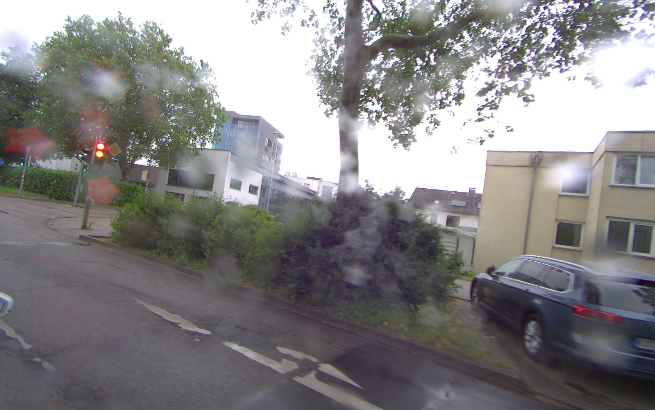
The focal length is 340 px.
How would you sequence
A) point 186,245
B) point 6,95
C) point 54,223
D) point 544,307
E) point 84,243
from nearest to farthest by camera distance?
point 544,307, point 186,245, point 84,243, point 54,223, point 6,95

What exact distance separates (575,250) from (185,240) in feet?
64.0

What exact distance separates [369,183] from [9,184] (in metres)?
41.5

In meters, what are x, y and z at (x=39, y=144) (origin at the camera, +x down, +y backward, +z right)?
(-7.89, -39.42, -33.90)

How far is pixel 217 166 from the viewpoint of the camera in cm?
4920

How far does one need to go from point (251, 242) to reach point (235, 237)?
95 cm

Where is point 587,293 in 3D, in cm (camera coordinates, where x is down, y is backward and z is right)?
(97, -425, 326)

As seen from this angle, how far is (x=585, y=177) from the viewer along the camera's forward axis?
2029 cm

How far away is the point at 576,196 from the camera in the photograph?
18.3 metres

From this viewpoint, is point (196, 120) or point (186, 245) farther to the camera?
point (196, 120)

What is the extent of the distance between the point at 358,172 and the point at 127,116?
116 ft

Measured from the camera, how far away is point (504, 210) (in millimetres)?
19913

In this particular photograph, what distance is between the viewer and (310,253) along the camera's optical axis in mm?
6149

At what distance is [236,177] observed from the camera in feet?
169

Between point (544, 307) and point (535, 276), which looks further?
point (535, 276)

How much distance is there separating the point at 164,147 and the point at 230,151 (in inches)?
539

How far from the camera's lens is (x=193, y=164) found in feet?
137

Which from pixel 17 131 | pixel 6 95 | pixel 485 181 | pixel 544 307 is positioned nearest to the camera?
pixel 544 307

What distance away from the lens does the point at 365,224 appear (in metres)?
6.67

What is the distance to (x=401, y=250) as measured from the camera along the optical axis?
6667 mm

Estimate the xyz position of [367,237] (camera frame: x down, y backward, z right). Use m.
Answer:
(0.44, -6.60, 0.76)

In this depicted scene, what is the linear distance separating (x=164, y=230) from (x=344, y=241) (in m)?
5.23

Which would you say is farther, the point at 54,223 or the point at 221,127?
the point at 221,127
